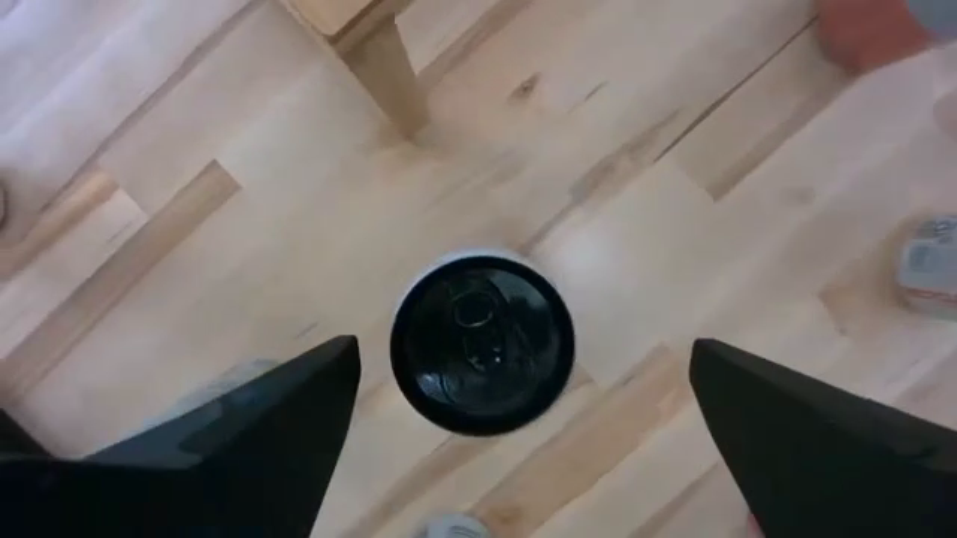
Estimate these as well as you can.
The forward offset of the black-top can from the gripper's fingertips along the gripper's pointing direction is 3 centimeters.
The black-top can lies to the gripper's left.
